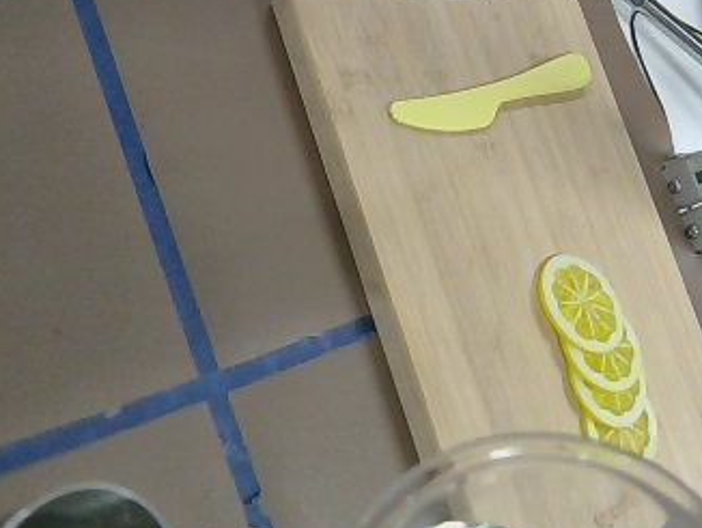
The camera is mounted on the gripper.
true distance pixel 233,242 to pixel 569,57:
26.7 centimetres.
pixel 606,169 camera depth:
60.2 centimetres.
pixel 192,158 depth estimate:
44.9 centimetres.
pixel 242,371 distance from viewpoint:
43.4 centimetres.
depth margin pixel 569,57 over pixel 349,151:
11.9 centimetres.
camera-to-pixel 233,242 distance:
44.9 centimetres.
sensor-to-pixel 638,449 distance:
54.1 centimetres.
